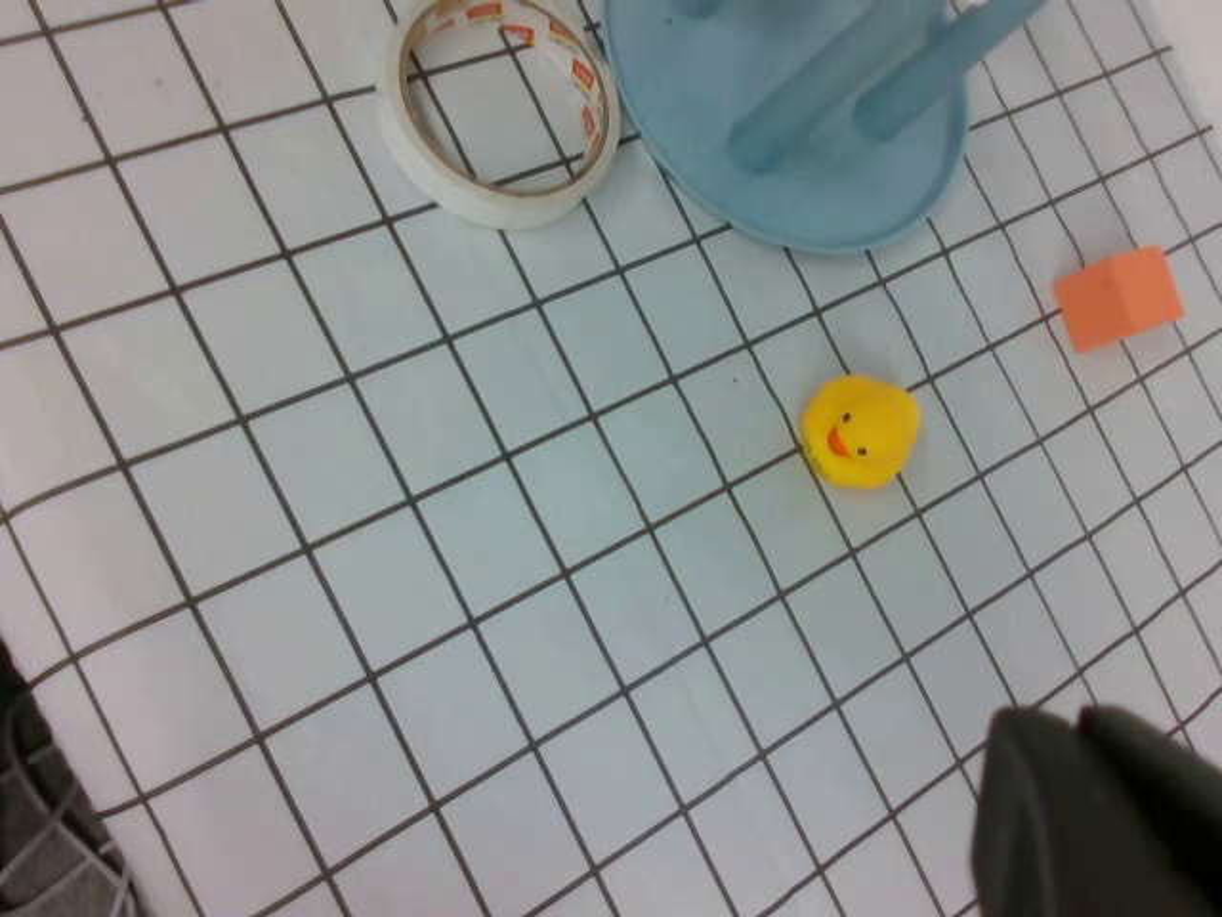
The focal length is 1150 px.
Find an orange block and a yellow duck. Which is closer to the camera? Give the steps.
Orange block: at (1121, 297), depth ≈ 53.0 cm
Yellow duck: at (863, 421), depth ≈ 44.9 cm
Depths: 44.9 < 53.0
Closer: yellow duck
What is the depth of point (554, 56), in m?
0.466
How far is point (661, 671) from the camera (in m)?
0.433
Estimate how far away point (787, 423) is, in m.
0.480
